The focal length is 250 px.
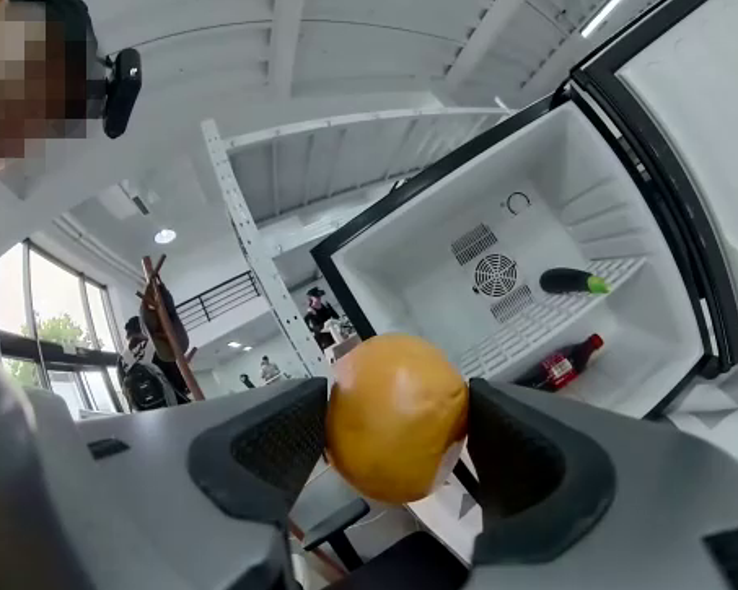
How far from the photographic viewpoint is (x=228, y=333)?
5.901 metres

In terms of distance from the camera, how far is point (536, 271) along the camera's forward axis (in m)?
0.407

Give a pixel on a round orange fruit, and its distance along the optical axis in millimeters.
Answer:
[396, 413], 97 millimeters

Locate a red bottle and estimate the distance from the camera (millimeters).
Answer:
[569, 365], 358 millimeters

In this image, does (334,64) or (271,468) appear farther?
(334,64)

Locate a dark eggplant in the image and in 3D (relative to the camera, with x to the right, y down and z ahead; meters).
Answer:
[575, 281], at (0.303, -0.011, 0.291)

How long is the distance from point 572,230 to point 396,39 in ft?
7.306

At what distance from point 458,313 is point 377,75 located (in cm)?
236.4

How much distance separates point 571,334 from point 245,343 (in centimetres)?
669.9

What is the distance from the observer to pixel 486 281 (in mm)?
437

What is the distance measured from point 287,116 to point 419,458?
1.973 metres

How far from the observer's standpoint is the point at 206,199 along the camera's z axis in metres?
4.075

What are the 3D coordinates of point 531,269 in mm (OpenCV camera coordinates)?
(310, -41, 409)

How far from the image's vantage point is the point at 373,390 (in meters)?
0.103

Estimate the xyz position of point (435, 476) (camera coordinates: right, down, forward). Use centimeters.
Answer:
(2.7, 8.1, 9.6)

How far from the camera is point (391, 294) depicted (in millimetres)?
417

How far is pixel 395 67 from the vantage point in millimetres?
1683

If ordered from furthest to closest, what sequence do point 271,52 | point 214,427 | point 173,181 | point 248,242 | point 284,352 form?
point 284,352 > point 173,181 > point 271,52 > point 248,242 > point 214,427

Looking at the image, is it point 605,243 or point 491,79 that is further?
point 491,79

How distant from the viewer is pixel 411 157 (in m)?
1.430
